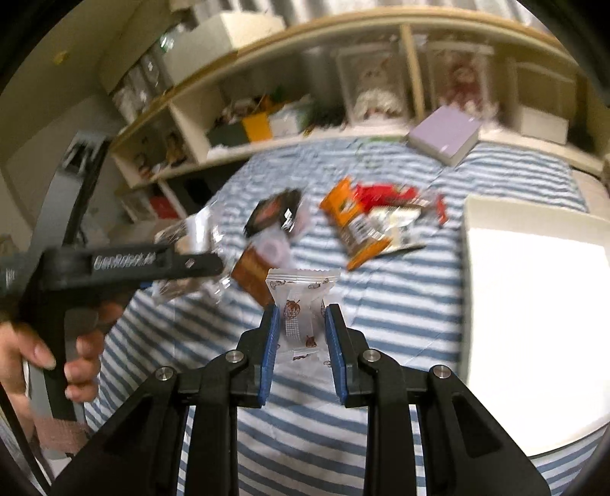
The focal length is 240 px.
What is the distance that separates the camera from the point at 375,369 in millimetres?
69

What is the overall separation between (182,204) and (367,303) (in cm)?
99.9

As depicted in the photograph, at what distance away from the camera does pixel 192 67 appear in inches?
17.11

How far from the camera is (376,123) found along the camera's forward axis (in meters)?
0.468

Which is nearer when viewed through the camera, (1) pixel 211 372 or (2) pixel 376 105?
(1) pixel 211 372

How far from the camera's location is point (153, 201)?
1.041 metres

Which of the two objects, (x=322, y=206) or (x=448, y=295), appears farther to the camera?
(x=322, y=206)

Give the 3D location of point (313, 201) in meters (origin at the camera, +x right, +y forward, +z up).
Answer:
(0.021, 0.356, 0.076)

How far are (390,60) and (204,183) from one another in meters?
0.736

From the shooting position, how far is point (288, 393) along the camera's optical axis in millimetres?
187

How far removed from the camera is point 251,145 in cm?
64.6

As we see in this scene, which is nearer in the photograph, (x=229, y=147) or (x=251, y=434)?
(x=251, y=434)

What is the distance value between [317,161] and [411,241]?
0.872 feet

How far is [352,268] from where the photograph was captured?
0.257m

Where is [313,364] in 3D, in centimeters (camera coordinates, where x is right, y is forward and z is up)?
(1.3, 20.0, -10.6)

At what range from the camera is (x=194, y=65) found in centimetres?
43.0

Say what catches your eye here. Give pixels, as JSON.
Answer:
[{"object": "small clear-wrapped candy", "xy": [295, 316]}]

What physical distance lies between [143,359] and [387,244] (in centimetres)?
34.6
